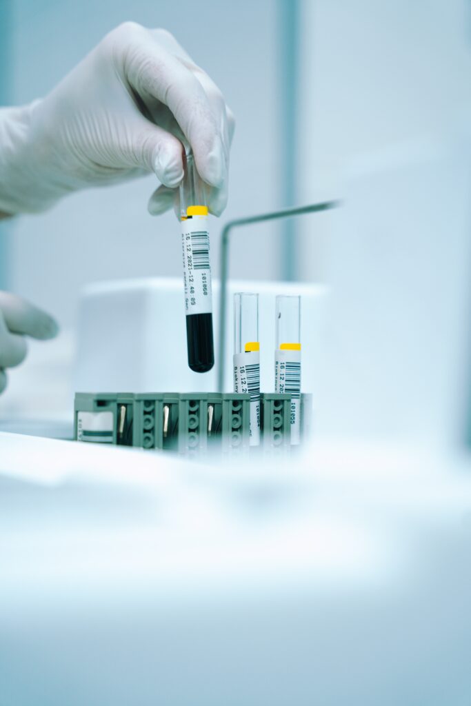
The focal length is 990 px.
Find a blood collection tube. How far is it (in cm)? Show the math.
Position in the image: (196, 268)
Edges: (189, 152), (201, 372)
Span in the image = √((201 - 189)² + (372 - 152)²) = 220 px
Real span ≈ 9.8 cm
Depth = focal length · real span / span in the image = 990 · 9.8 / 220 = 44.1 cm
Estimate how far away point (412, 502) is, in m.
0.29
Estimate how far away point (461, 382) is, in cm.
30.9
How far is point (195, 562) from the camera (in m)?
0.30
